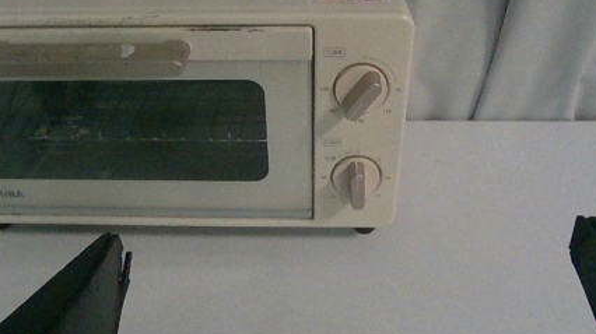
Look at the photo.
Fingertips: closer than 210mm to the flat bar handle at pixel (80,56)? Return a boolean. false
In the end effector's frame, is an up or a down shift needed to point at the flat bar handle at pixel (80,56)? down
